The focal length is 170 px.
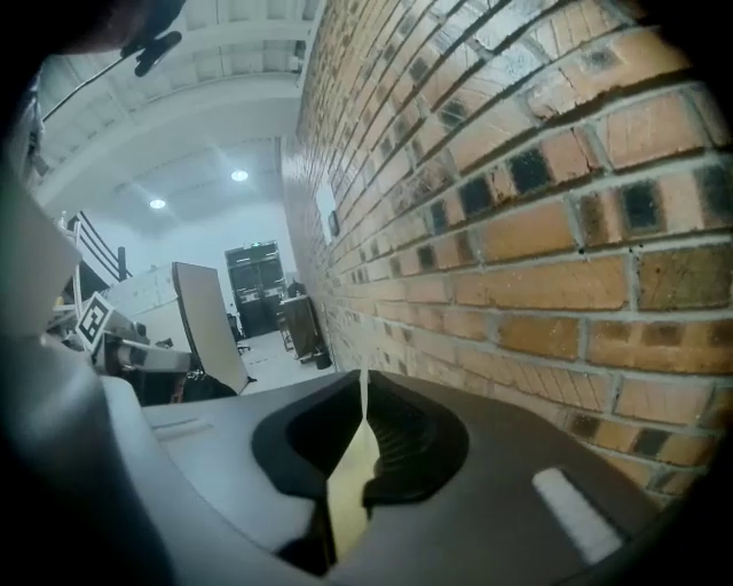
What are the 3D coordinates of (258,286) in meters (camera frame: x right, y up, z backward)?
(-3.440, -0.015, -4.929)

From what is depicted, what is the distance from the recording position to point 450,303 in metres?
0.28

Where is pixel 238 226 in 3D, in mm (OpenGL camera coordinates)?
(-3988, 1871, -4485)

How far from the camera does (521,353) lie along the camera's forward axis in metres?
0.17

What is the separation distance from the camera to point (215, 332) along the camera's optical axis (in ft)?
5.80

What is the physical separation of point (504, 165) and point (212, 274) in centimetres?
303.9

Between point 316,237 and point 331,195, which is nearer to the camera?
point 331,195

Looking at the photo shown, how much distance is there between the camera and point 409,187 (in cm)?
29.0

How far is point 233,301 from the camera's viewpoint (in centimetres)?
448.6

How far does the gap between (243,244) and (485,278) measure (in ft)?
19.86

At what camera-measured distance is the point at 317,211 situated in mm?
971

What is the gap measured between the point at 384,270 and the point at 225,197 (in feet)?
21.08

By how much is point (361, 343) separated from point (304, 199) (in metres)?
1.23

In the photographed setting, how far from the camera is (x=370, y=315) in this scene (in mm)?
622

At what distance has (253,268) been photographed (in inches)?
192.11

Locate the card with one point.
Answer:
(363, 394)

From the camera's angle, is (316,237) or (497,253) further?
(316,237)

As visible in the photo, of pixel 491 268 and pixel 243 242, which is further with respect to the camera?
pixel 243 242
